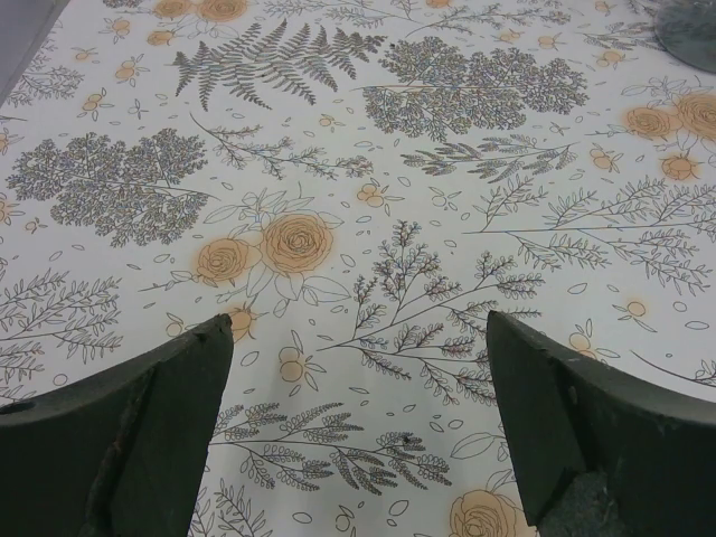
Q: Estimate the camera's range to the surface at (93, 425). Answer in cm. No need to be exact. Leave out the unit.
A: 7
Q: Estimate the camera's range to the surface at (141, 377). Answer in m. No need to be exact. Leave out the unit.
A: 0.09
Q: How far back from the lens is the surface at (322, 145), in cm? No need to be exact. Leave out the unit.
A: 28
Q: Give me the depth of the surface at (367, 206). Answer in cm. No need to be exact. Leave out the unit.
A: 25
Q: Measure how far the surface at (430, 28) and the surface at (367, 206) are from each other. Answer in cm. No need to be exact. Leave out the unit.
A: 18
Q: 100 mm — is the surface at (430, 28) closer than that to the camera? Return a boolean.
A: false
